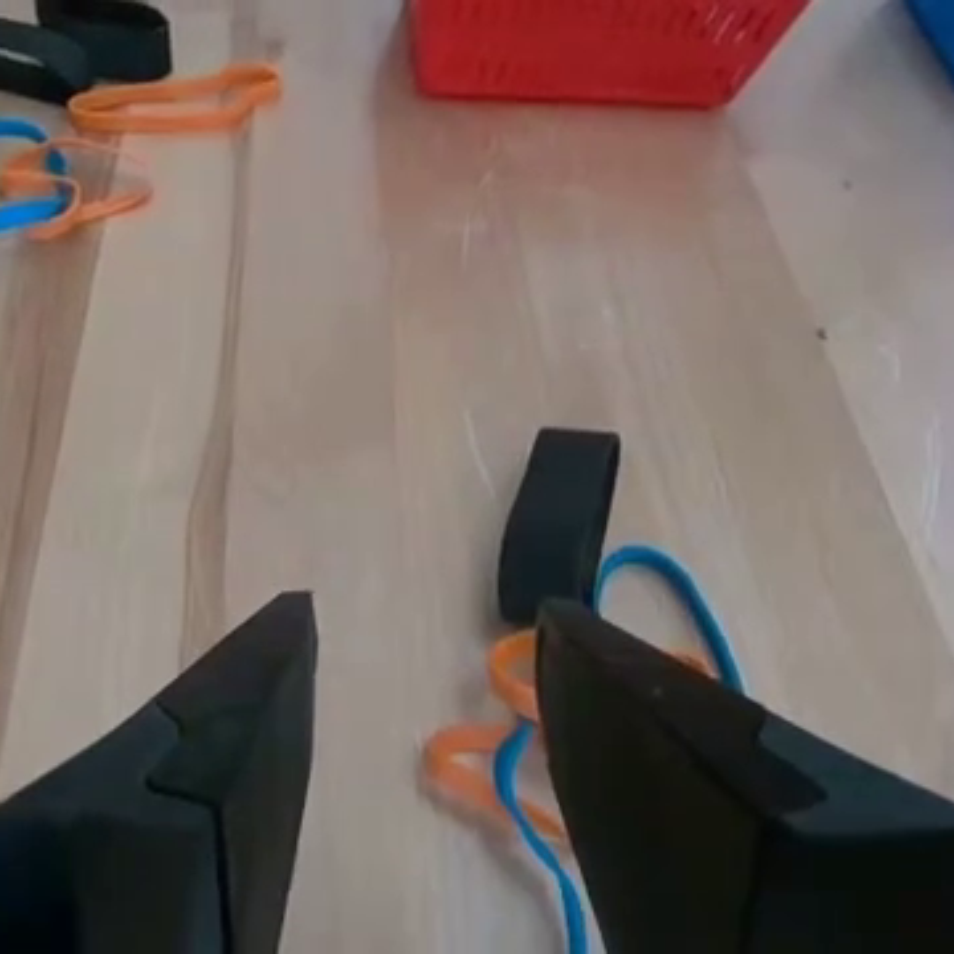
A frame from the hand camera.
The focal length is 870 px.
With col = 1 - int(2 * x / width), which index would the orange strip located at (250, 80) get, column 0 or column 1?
column 1
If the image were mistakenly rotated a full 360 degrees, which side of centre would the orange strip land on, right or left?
left
